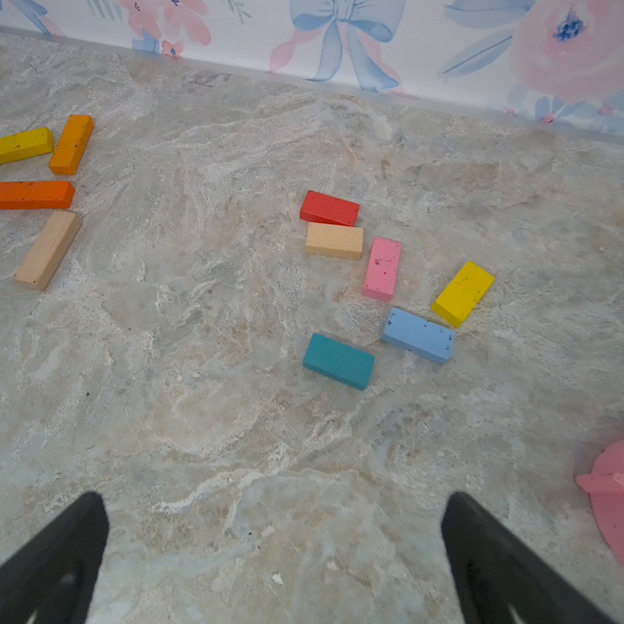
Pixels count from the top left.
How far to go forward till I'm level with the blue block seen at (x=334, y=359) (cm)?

21.3

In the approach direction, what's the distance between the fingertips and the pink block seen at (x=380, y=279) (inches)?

10.8

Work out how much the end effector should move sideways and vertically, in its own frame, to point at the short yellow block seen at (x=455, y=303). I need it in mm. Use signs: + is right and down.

(+169, +64)

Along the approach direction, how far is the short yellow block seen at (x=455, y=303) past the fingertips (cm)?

25.0

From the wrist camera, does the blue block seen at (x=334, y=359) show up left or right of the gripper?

right

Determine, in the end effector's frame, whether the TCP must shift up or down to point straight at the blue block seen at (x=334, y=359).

down

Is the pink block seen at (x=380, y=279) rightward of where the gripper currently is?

yes

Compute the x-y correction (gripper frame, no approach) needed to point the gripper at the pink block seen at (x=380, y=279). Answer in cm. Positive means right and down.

(+10.0, +5.0)

